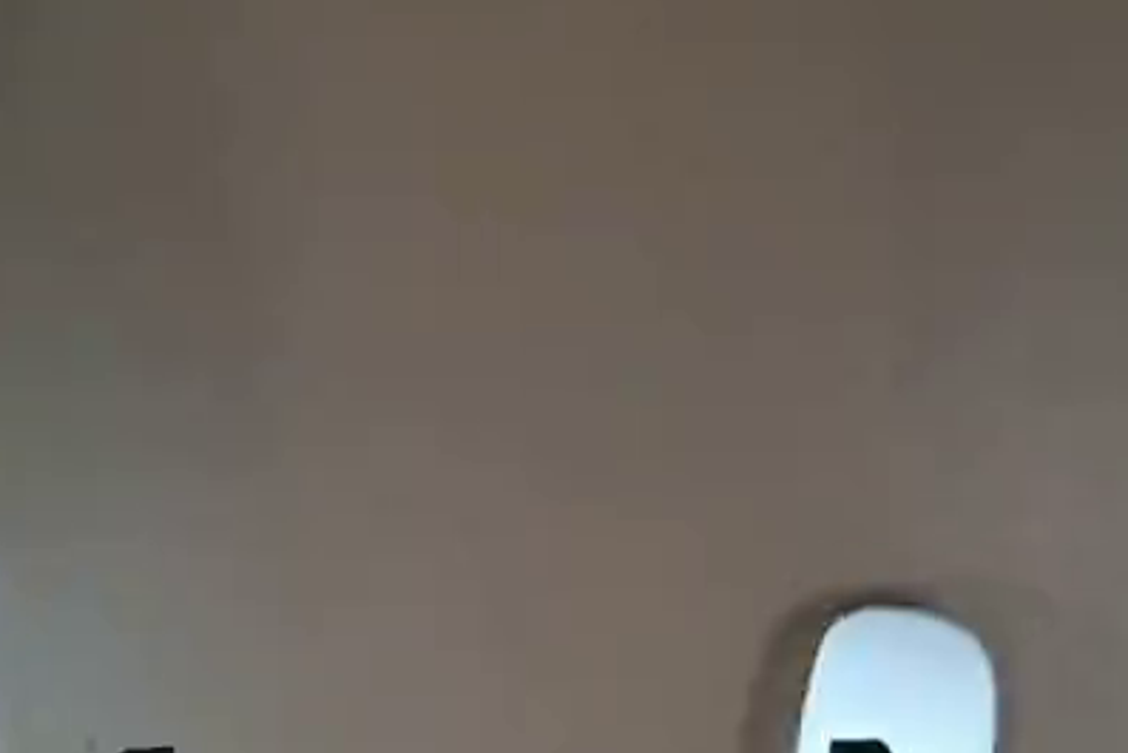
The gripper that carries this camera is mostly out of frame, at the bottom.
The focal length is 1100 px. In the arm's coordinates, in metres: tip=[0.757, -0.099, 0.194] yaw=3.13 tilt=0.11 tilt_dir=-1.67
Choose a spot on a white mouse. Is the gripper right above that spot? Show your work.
White mouse: pixel (902, 674)
Spot straight below the gripper: (543, 541)
Gap right in the image ≈ 0.106 m
Gap up in the image ≈ -0.039 m
Image right, in the arm's axes = (cos(yaw), sin(yaw)) = (cos(3.13), sin(3.13)) = (-1.000, 0.012)
Image up, in the arm's axes = (-sin(yaw), cos(yaw)) = (-0.012, -1.000)
Move = gap right · image right + gap up · image up = 0.106 · (-1.000, 0.012) + (-0.039) · (-0.012, -1.000) = (-0.106, 0.040) m
Goal = tip + move = (0.757, -0.099) + (-0.106, 0.040) = (0.651, -0.059) m
Distance to move = √((-0.106)² + 0.040²) = 0.113 m
Lined up (within 0.02 m)? 0.113 ≥ 0.02, so no
